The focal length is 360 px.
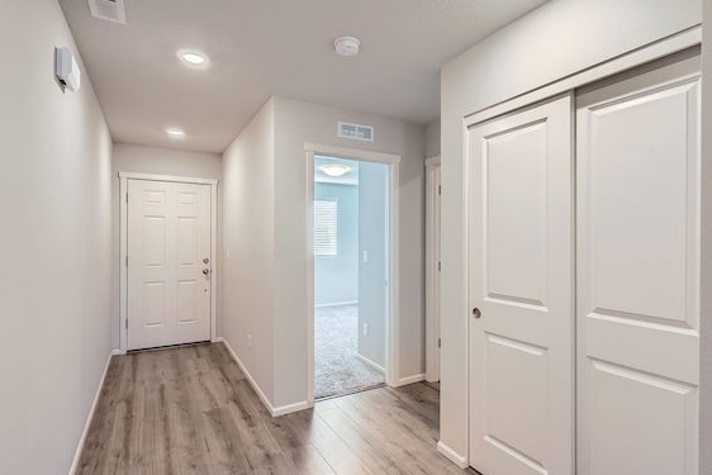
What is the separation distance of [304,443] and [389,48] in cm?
259

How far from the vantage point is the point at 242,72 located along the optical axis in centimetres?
247

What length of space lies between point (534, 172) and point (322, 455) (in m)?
2.10

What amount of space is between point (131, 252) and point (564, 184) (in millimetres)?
4713

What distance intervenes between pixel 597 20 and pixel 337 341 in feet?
14.0

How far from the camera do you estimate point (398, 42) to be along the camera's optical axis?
2.06 metres

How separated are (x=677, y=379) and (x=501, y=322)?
2.47ft

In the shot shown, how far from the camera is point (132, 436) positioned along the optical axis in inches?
98.0

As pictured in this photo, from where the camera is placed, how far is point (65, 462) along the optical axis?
1.91m

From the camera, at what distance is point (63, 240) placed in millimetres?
1928

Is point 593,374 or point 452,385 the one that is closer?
point 593,374

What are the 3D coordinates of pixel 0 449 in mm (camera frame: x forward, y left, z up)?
(1120, 1100, -657)

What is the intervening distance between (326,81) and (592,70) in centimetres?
167

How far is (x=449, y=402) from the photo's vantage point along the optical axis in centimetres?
224

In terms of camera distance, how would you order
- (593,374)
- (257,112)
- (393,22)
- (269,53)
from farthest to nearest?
1. (257,112)
2. (269,53)
3. (393,22)
4. (593,374)

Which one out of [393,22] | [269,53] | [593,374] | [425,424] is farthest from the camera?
[425,424]

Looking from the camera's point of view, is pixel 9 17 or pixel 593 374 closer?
pixel 9 17

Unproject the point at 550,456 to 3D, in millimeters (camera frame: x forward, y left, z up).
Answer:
(1671, -935, -1052)

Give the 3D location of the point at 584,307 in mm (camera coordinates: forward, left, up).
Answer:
(1584, -1037, -316)

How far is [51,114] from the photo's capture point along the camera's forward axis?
169 cm

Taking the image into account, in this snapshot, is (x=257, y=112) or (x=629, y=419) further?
(x=257, y=112)

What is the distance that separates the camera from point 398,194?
334 centimetres

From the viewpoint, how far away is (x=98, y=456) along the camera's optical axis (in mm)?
2255
